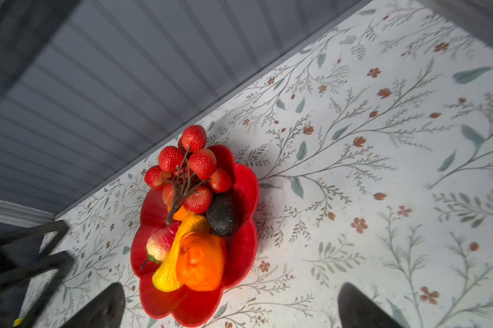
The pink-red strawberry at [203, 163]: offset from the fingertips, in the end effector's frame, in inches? left 1.4 in, then down 1.4 in, then forward 8.3 in
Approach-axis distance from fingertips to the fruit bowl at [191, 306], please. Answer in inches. 4.7 in
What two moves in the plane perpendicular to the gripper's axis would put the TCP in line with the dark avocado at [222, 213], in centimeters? left 1.1 cm, then down 9.8 cm
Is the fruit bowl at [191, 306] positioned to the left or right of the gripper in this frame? left
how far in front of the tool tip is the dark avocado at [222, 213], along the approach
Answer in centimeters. 18.8 cm
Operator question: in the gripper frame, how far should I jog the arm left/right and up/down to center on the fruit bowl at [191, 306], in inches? left 2.1 in, then down 7.5 in
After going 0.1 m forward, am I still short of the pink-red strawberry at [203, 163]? yes
